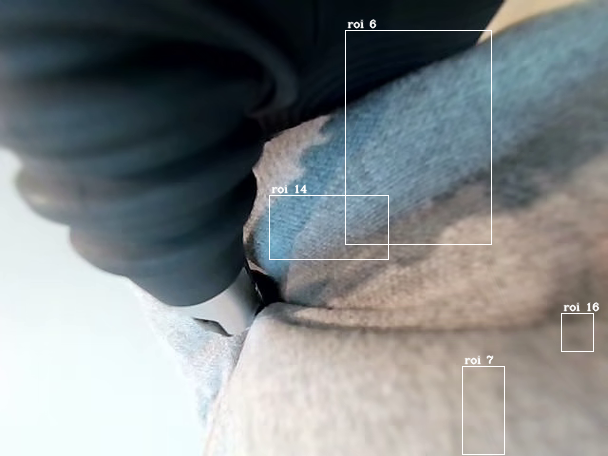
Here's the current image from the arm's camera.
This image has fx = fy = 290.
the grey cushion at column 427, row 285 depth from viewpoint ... 6.5 centimeters
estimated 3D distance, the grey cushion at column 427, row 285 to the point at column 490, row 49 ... 5.6 centimeters
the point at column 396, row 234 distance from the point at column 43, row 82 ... 7.0 centimeters
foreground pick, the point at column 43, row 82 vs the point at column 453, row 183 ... The point at column 43, row 82
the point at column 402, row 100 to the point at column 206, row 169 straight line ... 5.3 centimeters
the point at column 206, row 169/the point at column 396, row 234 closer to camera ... The point at column 206, row 169
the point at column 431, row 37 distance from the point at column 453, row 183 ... 3.2 centimeters
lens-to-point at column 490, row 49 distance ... 6.5 centimeters
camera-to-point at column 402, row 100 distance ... 7.2 centimeters
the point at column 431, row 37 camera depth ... 6.1 centimeters
